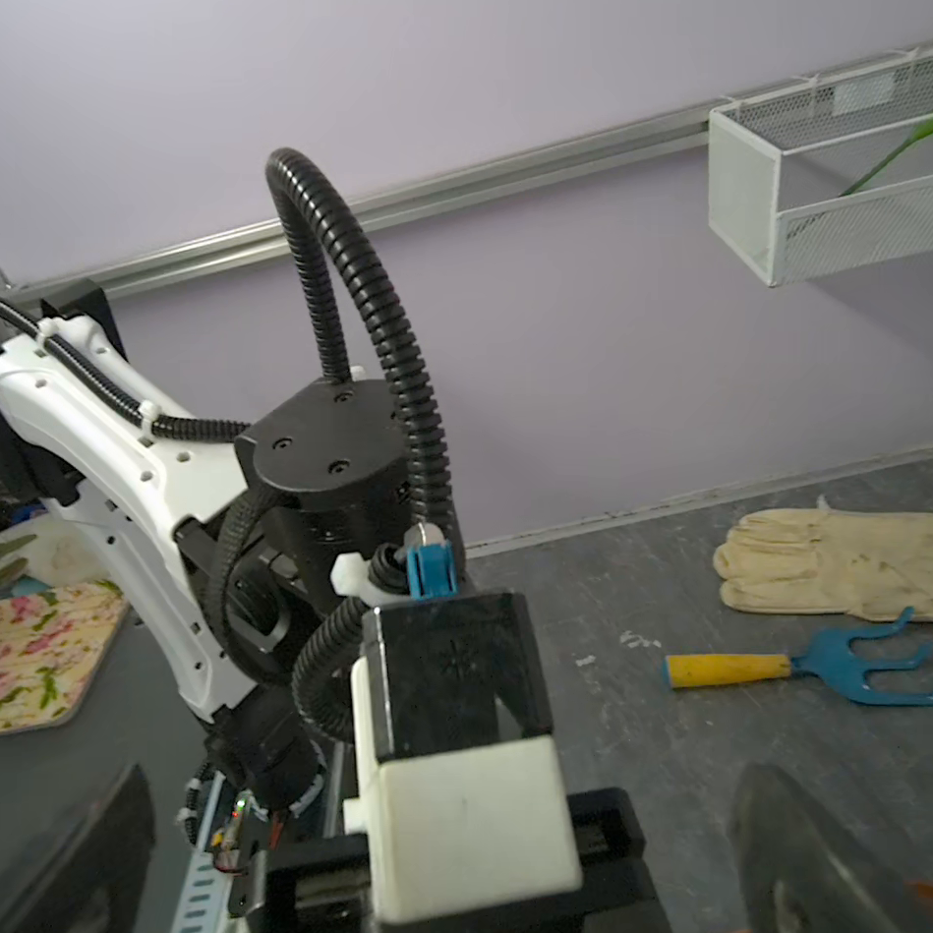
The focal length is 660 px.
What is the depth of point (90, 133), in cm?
61.3
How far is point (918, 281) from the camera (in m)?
0.685
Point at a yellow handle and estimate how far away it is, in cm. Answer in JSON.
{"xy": [689, 668], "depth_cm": 57.8}
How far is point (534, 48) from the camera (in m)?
0.585
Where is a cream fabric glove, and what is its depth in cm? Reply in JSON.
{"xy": [800, 561], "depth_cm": 64.5}
